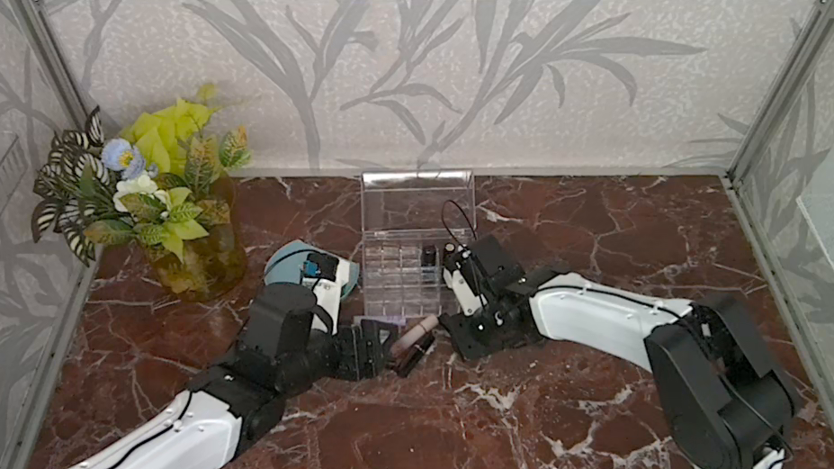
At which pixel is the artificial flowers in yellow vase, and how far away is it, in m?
(159, 183), 0.903 m
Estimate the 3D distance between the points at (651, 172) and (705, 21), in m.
0.308
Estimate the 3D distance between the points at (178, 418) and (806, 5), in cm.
105.7
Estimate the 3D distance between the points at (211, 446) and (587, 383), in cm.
58.8
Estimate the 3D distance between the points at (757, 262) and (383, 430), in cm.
70.3
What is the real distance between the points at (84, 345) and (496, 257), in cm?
64.5
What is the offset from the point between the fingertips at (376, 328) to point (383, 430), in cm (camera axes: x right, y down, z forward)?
0.8, 15.2, 6.2
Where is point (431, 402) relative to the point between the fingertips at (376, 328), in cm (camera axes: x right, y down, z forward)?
7.6, 12.0, 8.8
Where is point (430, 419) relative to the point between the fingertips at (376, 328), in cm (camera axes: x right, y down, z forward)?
7.4, 13.9, 7.5
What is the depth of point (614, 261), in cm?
110.7
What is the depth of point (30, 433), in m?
0.942
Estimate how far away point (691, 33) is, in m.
1.061
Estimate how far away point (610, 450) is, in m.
0.902
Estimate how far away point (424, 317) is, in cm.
102.3
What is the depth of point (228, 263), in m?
1.061
